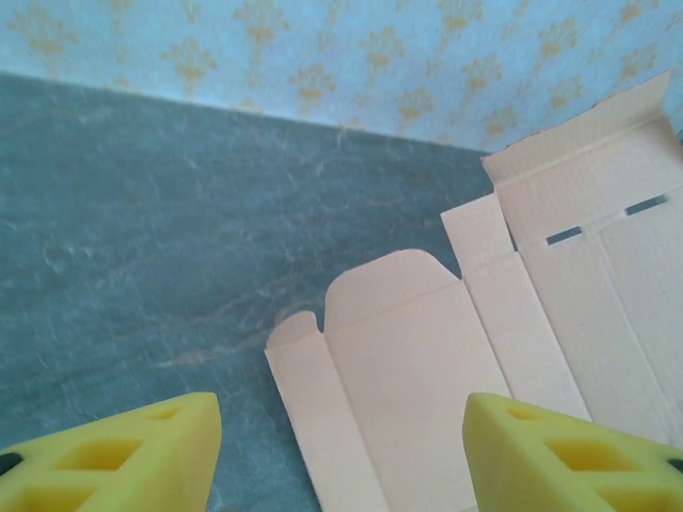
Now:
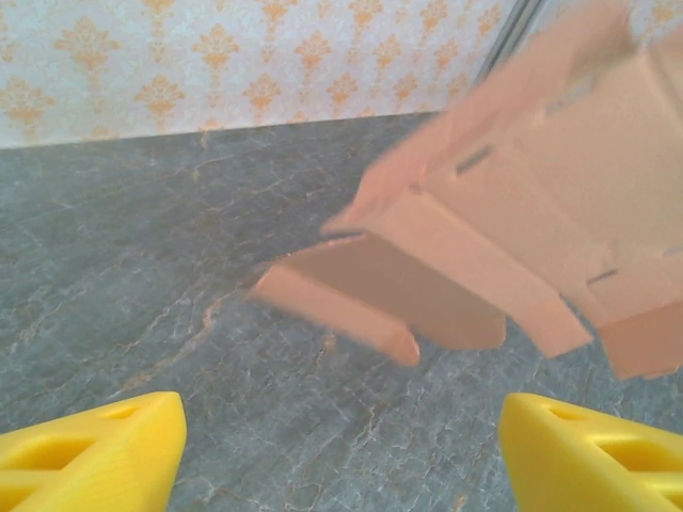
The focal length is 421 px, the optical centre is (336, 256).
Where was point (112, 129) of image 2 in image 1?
[259, 104]
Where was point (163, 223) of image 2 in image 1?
[272, 208]
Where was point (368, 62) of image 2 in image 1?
[539, 99]
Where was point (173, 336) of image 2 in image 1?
[240, 325]
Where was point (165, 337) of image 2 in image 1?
[233, 324]
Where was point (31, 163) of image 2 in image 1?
[178, 117]
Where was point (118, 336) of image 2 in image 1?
[191, 306]
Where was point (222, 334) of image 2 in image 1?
hidden
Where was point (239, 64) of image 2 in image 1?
[399, 70]
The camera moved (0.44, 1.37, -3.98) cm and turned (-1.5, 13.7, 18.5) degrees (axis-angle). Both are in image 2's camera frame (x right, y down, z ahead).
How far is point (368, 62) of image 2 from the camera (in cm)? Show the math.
Match in image 1: (539, 99)
Lens distortion: small
With the camera's turn undone = (539, 99) rotated by (1.5, -13.7, -18.5) degrees = (372, 59)
Parallax in x = 372 - 368 = 4 px, too small to triangulate
Depth by eye ≈ 66.7 cm
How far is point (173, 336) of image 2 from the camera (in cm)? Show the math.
Match in image 1: (240, 325)
Lens distortion: small
With the camera's turn undone = (240, 325) rotated by (1.5, -13.7, -18.5) degrees = (157, 365)
Parallax in y = 365 - 336 = 29 px
Pixels from centre = 365 - 256 = 109 px
Depth = (focal length · move down - pixels from centre · move ahead) / parallax = (421 · 1.37 - 109 · (-3.98)) / 29 = (576.77 - (-433.82)) / 29 = 1010.59 / 29 = 34.8 cm
